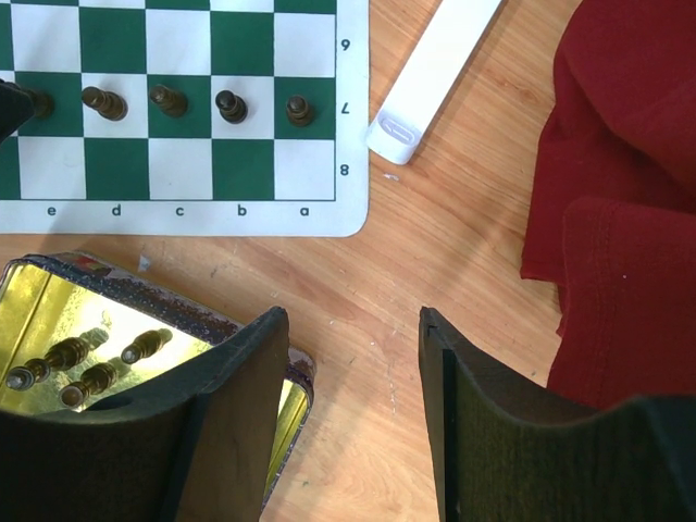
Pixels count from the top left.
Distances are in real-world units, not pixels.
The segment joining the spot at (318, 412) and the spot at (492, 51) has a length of 0.252 m.
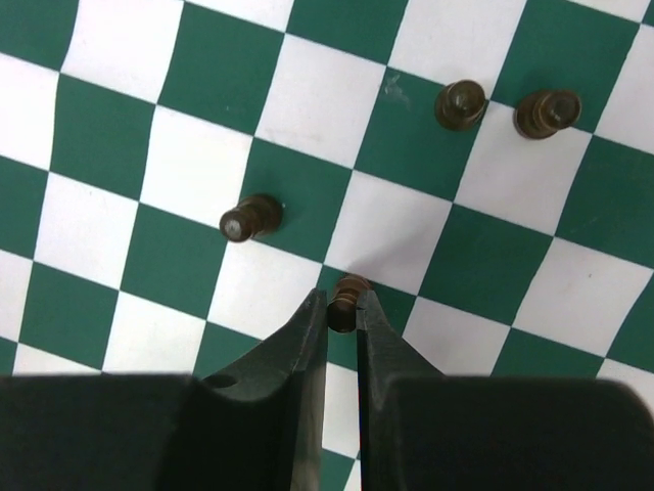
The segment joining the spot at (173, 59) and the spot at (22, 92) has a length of 0.060 m.
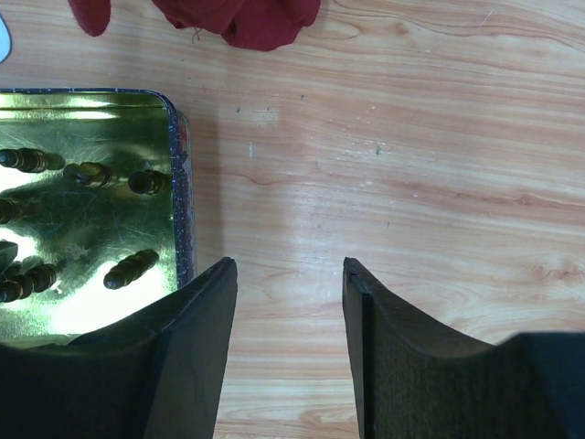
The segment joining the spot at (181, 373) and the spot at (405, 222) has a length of 0.235 m.
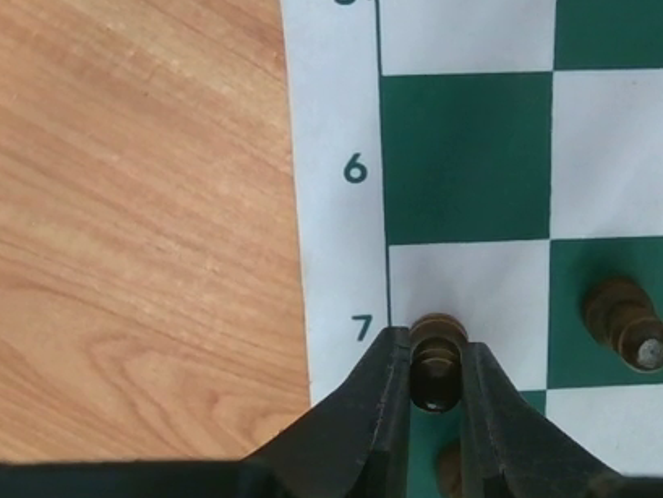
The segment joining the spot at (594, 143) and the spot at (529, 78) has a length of 0.020 m.
